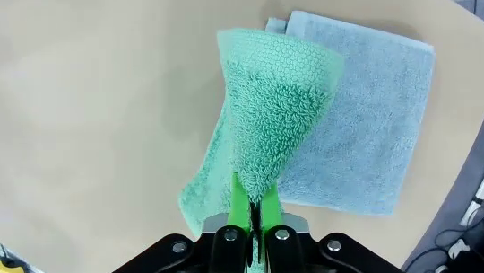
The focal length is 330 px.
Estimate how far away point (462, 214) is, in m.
1.273
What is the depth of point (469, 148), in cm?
33.0
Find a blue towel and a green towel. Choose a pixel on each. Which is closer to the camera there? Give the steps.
Blue towel: pixel (348, 167), depth ≈ 31.8 cm
Green towel: pixel (280, 77), depth ≈ 13.3 cm
Comparison: 13.3 < 31.8
Answer: green towel
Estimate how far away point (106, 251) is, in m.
0.414
